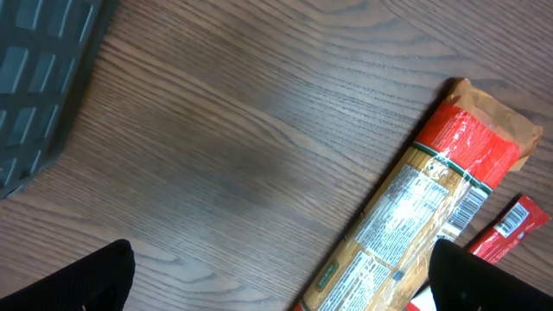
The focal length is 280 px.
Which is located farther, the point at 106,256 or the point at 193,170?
the point at 193,170

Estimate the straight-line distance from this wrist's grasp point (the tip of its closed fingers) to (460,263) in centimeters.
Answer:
5.5

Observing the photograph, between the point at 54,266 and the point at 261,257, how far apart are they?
20.2cm

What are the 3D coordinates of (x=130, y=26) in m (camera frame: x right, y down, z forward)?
(-0.121, -0.107, 0.229)

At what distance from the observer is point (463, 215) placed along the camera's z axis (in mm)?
241

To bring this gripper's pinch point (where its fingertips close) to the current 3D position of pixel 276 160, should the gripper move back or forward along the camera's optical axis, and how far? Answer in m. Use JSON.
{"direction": "forward", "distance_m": 0.160}

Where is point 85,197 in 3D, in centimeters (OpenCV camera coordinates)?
(-17.8, 3.8, 25.7)

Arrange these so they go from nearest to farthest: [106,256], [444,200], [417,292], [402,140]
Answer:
[106,256]
[444,200]
[402,140]
[417,292]

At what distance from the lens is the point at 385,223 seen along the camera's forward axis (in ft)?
0.782

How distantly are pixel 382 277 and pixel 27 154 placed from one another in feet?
0.943

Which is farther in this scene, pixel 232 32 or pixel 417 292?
pixel 417 292

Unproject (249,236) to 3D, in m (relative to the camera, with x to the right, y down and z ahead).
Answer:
(-0.027, 0.077, 0.269)

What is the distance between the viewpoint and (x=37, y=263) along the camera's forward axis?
26.9cm

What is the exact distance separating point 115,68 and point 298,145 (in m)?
0.170

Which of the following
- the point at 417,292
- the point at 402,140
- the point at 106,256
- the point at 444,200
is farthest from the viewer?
the point at 417,292

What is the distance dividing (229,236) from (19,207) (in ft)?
0.642

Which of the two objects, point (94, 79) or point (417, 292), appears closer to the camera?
point (94, 79)

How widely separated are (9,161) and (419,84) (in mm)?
309

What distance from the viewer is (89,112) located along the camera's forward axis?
242 millimetres

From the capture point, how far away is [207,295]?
0.922 ft

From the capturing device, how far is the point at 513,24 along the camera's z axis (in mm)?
238

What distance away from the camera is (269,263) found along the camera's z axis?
276 mm

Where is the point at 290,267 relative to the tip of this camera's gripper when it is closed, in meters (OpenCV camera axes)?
(0.014, 0.076, 0.182)

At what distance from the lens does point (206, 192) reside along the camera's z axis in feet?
0.850

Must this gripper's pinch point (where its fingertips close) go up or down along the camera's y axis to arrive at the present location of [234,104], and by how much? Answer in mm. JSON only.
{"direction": "up", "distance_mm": 79}

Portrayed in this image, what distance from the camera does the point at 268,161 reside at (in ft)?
0.836

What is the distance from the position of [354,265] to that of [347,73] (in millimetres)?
167
